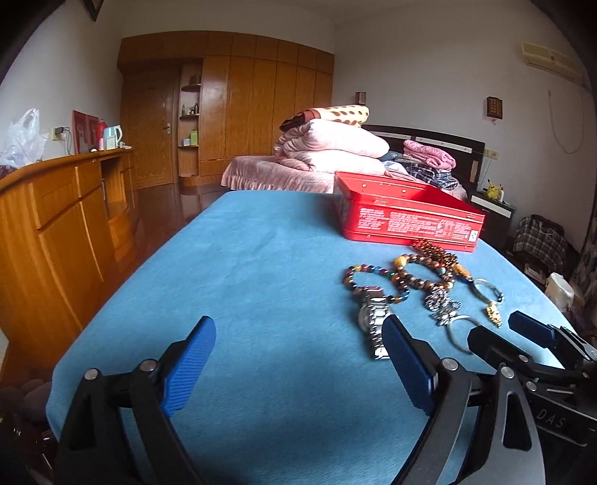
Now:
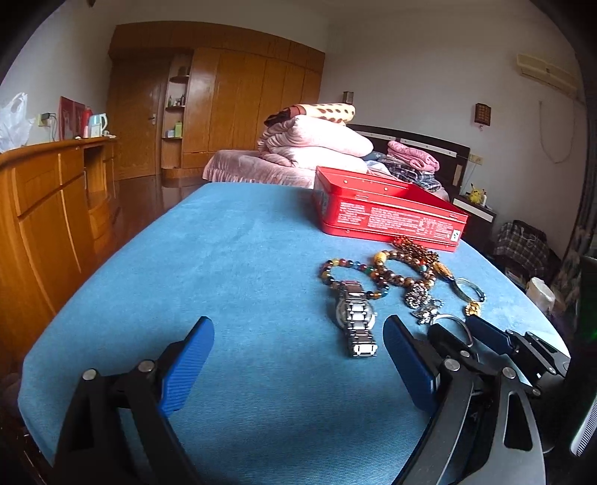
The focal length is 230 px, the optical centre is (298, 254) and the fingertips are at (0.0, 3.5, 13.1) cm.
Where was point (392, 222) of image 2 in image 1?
[411, 225]
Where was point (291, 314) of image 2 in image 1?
[315, 320]
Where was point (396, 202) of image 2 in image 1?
[414, 205]
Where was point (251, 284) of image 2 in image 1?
[276, 292]
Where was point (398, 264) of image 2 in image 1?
[418, 267]
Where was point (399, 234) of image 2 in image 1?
[418, 237]
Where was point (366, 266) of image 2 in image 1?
[387, 271]
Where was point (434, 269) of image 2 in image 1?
[452, 271]
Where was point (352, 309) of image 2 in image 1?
[374, 314]
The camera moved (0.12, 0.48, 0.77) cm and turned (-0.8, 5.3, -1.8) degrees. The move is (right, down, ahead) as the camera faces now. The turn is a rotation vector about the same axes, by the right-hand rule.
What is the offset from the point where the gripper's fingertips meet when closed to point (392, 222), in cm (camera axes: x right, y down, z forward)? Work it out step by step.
In image 1: (411, 225)
Lens distortion: small
Corrected for the turn = (411, 225) rotated by (0.8, -5.3, 1.8) degrees = (387, 226)
Disparity in x = 387 - 392 = -5 px, too small to triangulate
Depth ≈ 30.7 cm
Right of the camera ≈ 13.5 cm
Down from the camera ≈ -4.5 cm
From the fingertips = (right, down, depth) - fingertips = (13.5, -4.5, 30.7) - (0.0, 3.5, 13.1) = (13.5, -8.0, 17.6) cm
Would closing now pinch that exact spot? no
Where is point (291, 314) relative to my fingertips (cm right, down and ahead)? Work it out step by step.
In image 1: (315, 320)
Lens distortion: small
Corrected for the turn = (315, 320) rotated by (0.8, -5.3, 1.8) degrees = (292, 317)
Disparity in y = 317 - 314 = 3 px, too small to triangulate
Depth ≈ 16.9 cm
Right of the camera = (x - centre x) * depth / focal length = (291 - 298) * 16.9 / 230 = -0.5 cm
Down from the camera = (y - centre y) * depth / focal length = (314 - 254) * 16.9 / 230 = 4.4 cm
From the fingertips = (right, down, depth) - fingertips = (-0.5, 4.4, 16.9) - (0.0, 3.5, 13.1) = (-0.5, 0.9, 3.8) cm
Would closing now pinch that exact spot? no
